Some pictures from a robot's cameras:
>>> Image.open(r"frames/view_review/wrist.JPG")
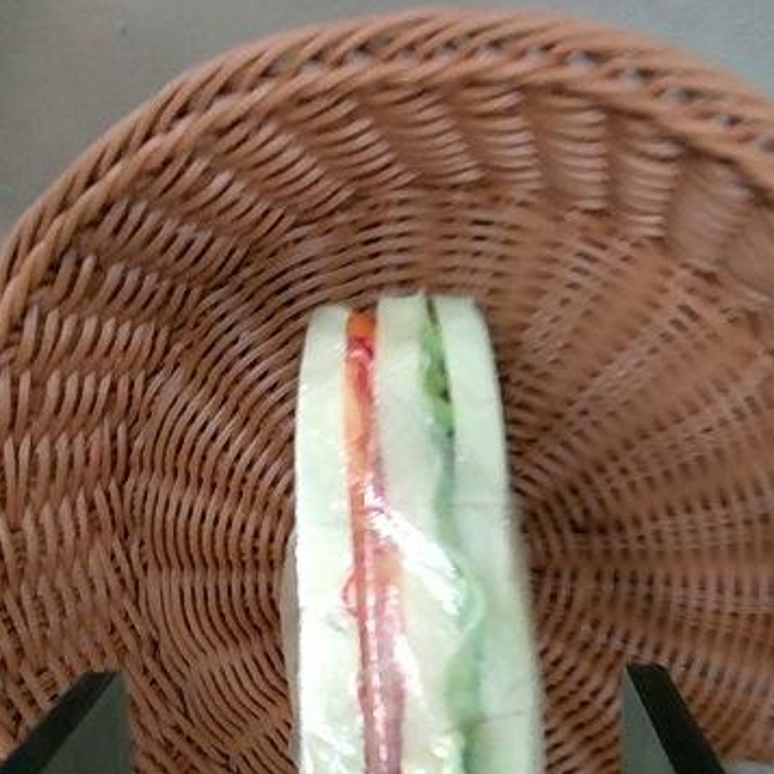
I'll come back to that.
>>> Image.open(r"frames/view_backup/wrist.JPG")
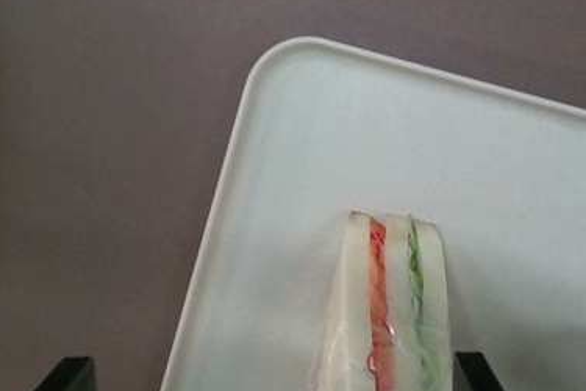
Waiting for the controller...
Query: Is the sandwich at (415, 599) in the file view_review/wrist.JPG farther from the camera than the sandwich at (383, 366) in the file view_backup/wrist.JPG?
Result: no
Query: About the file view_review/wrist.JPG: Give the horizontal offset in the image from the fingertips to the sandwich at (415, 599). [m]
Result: 0.009 m right
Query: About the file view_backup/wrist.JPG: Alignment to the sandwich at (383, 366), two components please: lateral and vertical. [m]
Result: 0.040 m right; 0.053 m down
